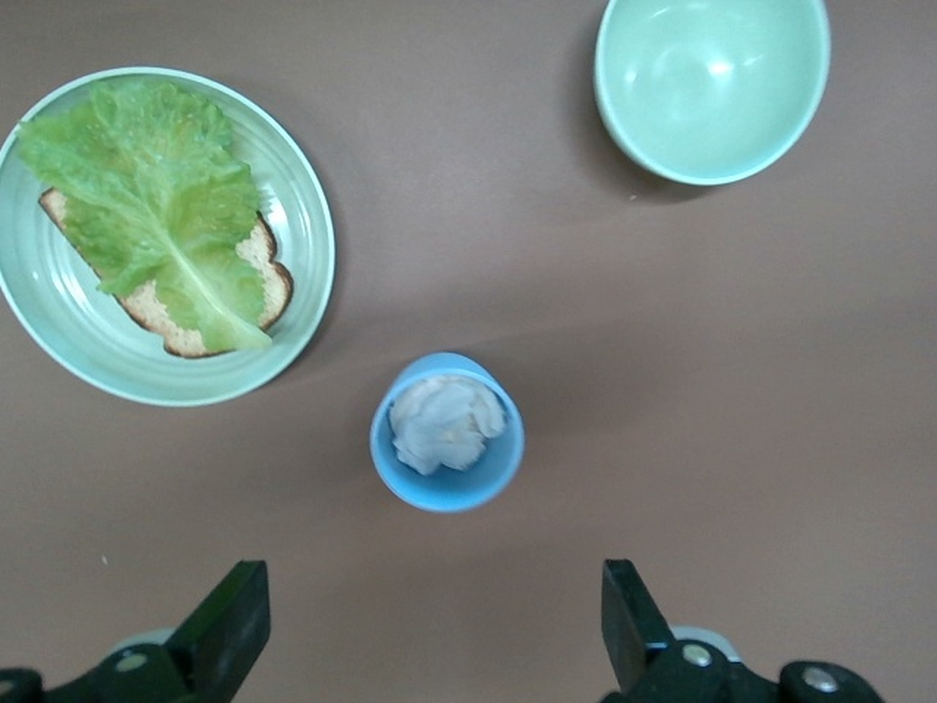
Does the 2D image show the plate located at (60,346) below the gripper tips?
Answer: no
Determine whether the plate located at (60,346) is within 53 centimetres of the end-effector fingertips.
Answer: yes
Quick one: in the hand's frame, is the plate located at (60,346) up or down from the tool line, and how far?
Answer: up 5.3 centimetres
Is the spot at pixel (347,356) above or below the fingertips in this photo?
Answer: above
